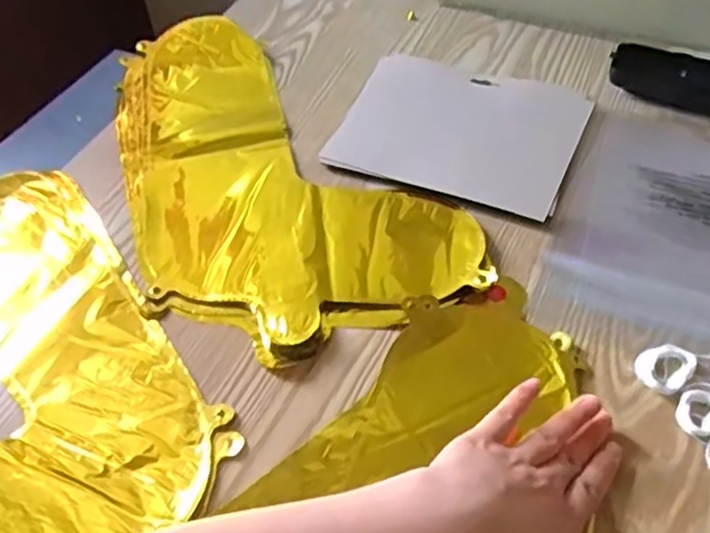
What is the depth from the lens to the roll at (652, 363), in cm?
42.2
